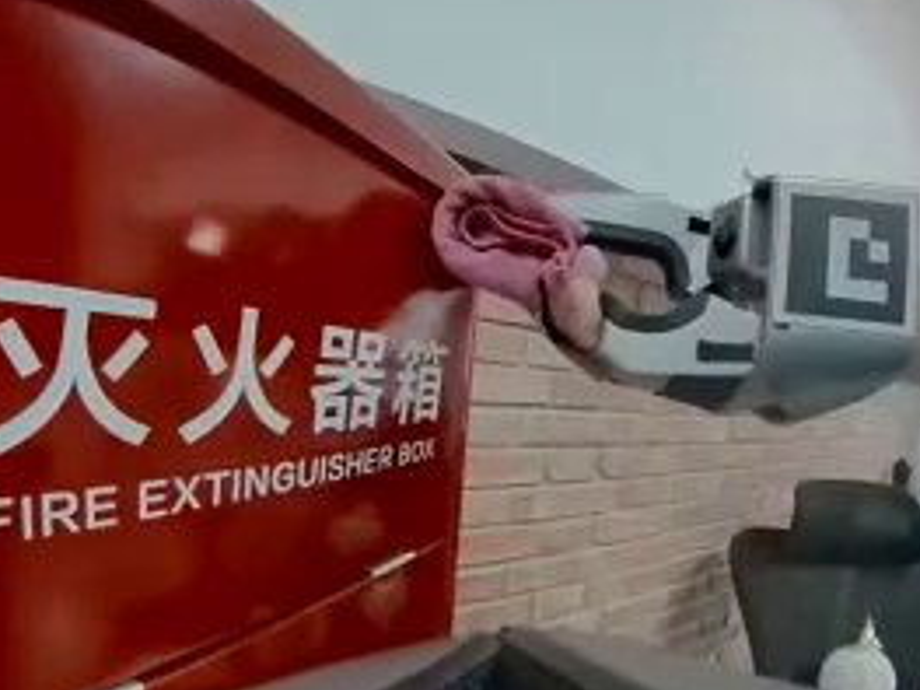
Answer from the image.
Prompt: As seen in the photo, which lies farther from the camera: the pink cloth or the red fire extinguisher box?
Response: The pink cloth is further away.

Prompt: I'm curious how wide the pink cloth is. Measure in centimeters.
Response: Close to 5.2 centimeters.

